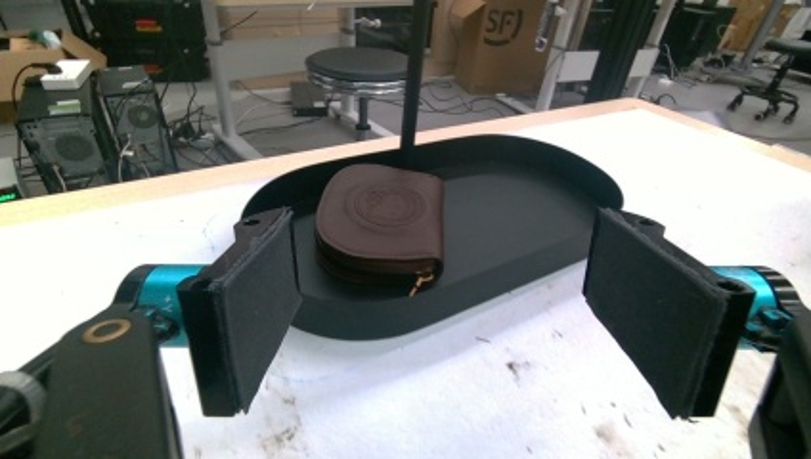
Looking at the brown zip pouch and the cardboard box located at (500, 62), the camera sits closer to the brown zip pouch.
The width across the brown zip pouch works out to 0.08m.
